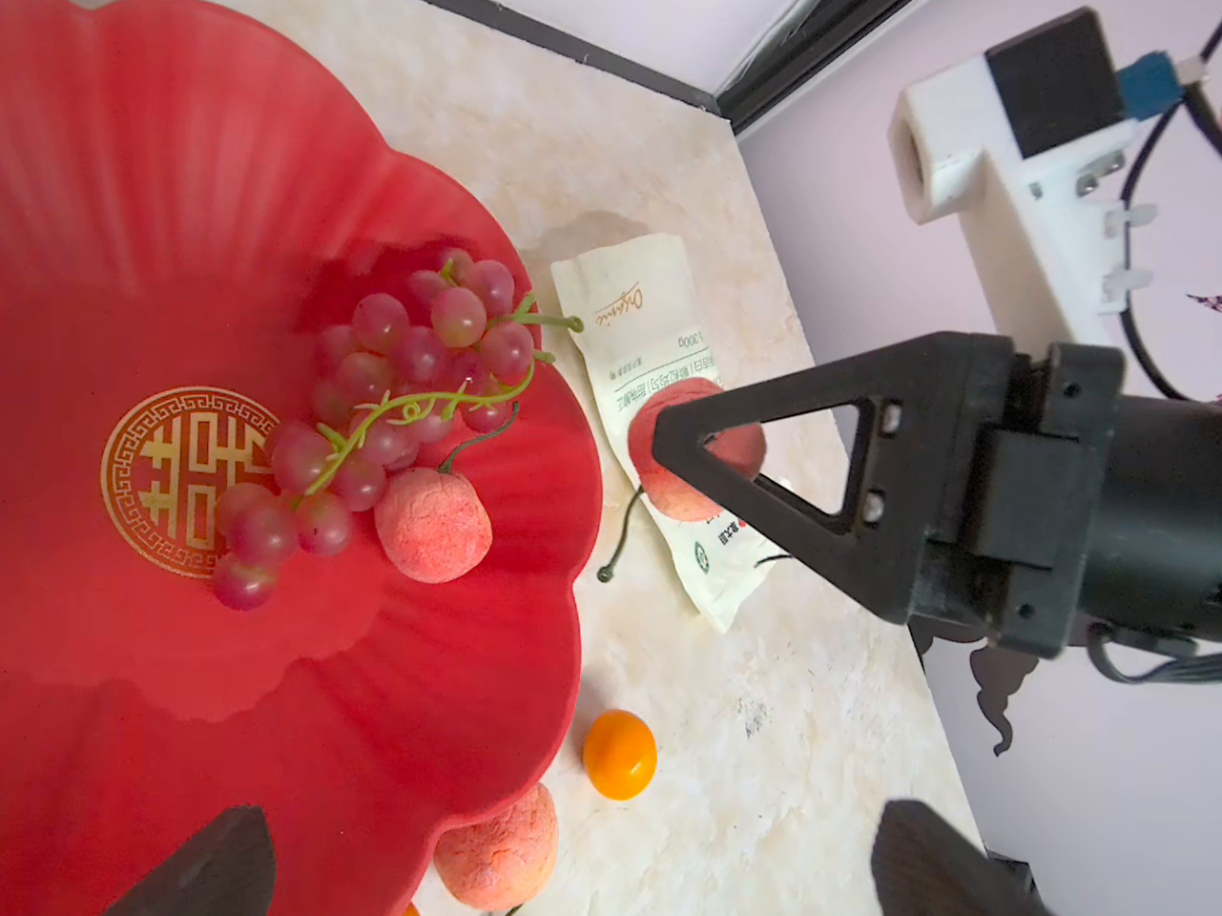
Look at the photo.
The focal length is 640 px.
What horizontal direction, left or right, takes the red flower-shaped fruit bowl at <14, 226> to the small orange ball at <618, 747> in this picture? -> Right.
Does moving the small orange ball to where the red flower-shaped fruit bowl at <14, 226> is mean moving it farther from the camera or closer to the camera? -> Closer.
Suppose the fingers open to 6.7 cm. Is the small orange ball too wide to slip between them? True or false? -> False.
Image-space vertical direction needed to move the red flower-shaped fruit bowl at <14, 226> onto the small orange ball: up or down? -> Down.
